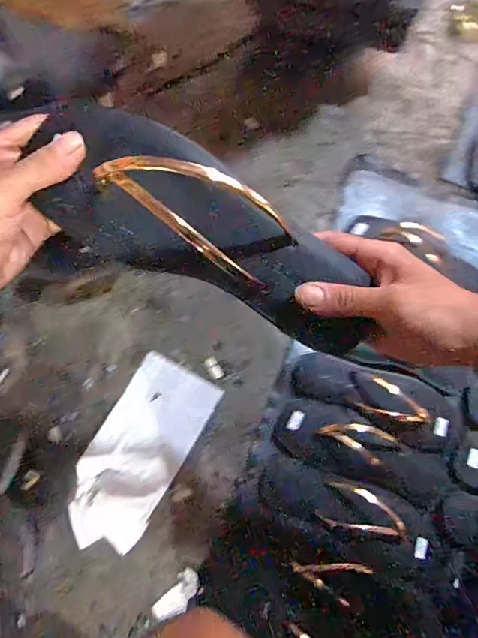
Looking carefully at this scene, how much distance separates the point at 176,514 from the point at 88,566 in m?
0.12

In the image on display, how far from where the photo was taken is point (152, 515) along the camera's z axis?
22.40 inches

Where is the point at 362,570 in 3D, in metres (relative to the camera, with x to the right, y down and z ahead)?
(0.158, 0.323, 0.541)

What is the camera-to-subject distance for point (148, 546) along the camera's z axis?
0.56 m

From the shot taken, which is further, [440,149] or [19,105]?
[440,149]

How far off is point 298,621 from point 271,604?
0.04 meters

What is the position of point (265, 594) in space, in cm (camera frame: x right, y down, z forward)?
(3.4, 35.4, 54.2)

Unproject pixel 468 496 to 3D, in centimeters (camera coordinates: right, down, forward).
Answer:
(31.5, 24.4, 58.0)

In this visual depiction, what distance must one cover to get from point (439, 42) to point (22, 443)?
1020mm

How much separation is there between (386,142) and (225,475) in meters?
0.63

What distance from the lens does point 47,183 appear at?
251mm

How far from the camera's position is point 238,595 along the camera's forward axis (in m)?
0.54

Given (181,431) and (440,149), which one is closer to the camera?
(181,431)

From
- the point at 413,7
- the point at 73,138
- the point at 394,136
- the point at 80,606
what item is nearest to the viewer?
the point at 73,138

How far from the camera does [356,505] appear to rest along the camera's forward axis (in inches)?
22.46

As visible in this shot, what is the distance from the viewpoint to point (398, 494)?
576mm

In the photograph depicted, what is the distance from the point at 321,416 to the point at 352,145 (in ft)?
1.62

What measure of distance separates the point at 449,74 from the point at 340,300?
74.7cm

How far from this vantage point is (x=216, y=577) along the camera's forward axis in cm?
55.3

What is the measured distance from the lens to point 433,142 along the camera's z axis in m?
0.75

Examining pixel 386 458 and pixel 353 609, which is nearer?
pixel 353 609

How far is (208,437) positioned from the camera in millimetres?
599

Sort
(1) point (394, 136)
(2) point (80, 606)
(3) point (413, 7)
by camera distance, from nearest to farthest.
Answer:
1. (2) point (80, 606)
2. (3) point (413, 7)
3. (1) point (394, 136)
